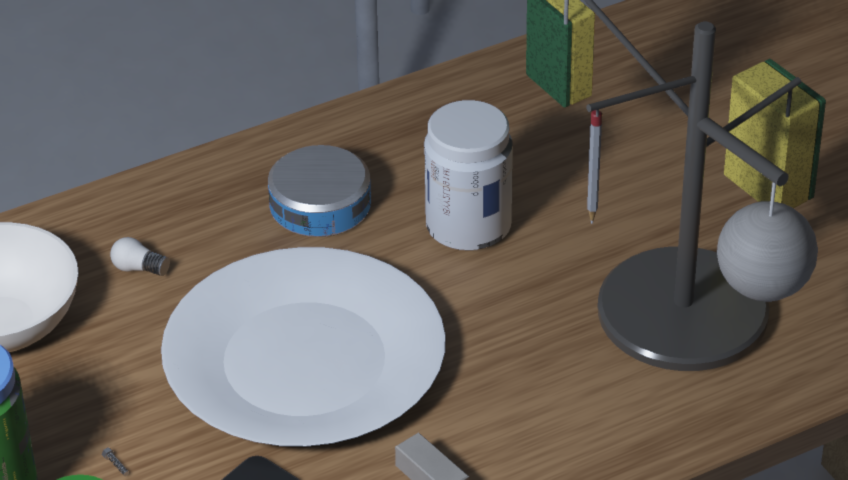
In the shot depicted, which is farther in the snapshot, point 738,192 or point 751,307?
point 738,192

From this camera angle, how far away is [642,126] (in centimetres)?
212.1

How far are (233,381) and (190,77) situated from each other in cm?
164.5

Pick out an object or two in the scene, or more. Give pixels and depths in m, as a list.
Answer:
- ball (767, 251): 1.770 m
- can (319, 191): 2.008 m

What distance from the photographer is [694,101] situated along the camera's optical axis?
1793 mm

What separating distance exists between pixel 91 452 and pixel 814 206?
63.9cm

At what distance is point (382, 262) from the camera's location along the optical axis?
6.443ft

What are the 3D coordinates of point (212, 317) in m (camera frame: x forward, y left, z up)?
(1.932, 0.167, -0.061)

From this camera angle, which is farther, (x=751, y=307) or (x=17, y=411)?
(x=751, y=307)

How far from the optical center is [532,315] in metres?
1.95

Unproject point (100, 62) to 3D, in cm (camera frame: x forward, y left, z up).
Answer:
(351.6, 46.6, 25.6)

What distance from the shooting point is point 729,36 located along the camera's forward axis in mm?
2215

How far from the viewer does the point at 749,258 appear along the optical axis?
1775 millimetres

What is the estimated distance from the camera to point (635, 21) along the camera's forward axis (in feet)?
7.33

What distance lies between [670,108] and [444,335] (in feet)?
1.20

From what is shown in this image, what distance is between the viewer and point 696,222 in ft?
6.14

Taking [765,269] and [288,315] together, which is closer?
[765,269]

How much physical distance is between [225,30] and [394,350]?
1.73 metres
